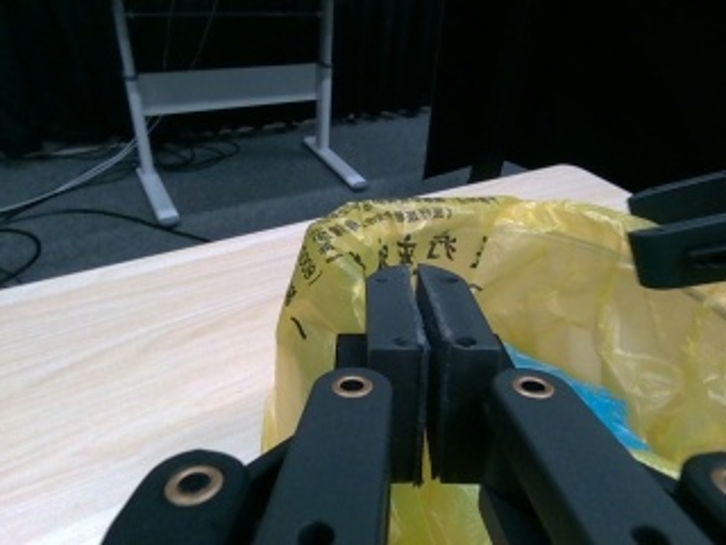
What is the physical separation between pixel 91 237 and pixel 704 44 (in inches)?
68.78

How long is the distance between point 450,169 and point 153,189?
107.7 centimetres

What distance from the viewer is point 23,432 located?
0.294 meters

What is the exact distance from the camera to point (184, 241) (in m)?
1.622

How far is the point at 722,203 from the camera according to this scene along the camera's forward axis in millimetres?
203

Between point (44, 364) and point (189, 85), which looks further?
point (189, 85)

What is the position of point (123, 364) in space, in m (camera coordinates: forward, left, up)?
(0.341, 0.166, -0.064)

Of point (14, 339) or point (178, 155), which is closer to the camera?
point (14, 339)

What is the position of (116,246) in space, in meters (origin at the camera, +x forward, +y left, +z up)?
(1.579, 0.788, 0.084)

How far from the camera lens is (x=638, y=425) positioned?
221 mm

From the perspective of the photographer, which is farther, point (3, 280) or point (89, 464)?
point (3, 280)

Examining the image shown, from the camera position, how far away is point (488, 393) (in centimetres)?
7.2

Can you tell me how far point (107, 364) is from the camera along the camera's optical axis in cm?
34.0

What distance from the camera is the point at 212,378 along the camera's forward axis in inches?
13.31

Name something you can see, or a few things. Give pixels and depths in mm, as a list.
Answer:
- yellow bag [593, 298]: 225 mm

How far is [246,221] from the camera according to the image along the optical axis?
1.754 meters

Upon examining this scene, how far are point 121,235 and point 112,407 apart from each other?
1474 millimetres

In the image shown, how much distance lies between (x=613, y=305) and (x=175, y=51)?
81.90 inches
